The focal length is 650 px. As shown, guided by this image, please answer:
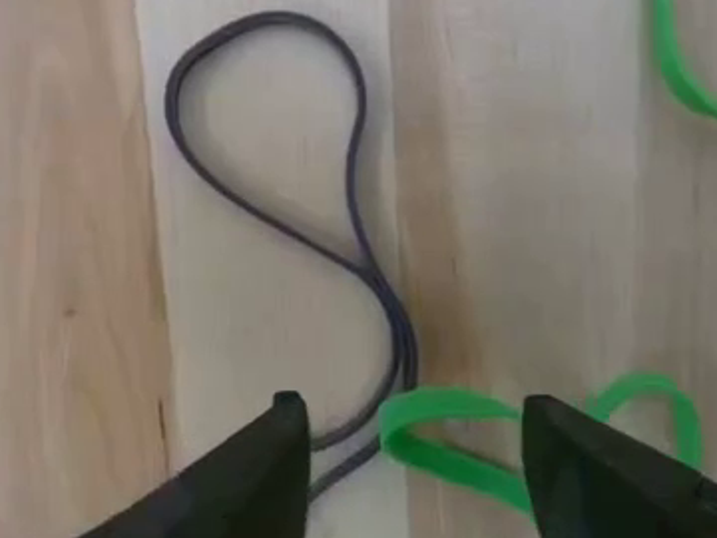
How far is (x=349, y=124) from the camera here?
0.395 feet

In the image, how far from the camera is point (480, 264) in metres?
0.126

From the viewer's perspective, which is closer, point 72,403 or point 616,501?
point 616,501

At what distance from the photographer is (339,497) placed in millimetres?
129

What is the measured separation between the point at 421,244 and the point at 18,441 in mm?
86

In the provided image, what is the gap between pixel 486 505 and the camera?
13.2 cm

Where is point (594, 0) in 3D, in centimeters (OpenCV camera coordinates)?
(4.4, -4.9, 12.2)

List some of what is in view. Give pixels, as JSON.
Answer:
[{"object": "green band", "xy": [457, 457]}]

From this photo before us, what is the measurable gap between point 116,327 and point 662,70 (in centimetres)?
11.4

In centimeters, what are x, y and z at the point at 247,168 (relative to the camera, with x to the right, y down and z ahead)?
(-2.0, -1.8, 12.0)

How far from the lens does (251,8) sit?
4.59 inches

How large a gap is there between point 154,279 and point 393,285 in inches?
1.77

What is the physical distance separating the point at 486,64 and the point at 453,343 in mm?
53

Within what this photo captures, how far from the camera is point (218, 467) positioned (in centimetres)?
7.6

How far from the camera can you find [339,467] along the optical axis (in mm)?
128

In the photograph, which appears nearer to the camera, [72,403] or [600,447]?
[600,447]

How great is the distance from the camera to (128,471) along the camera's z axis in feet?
0.408
